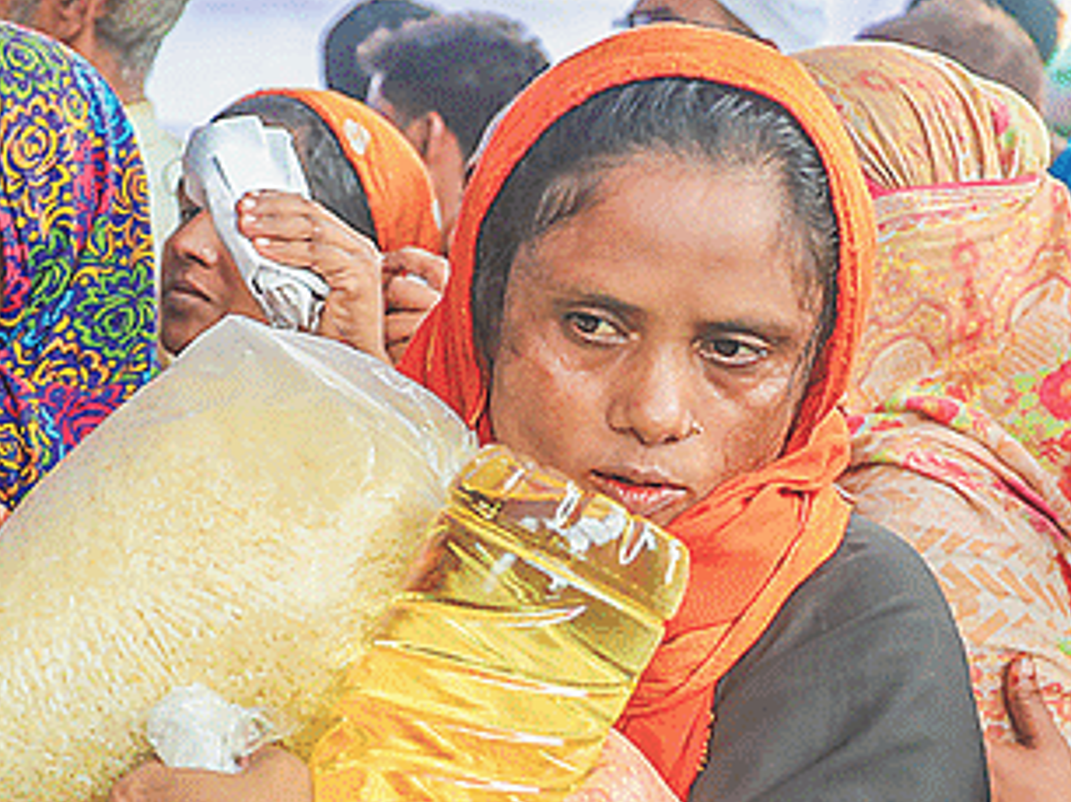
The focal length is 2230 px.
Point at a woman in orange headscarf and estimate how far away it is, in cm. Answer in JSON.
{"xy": [306, 229], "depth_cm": 184.8}
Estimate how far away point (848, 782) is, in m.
1.114
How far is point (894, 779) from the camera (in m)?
1.121
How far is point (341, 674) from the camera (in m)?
0.970
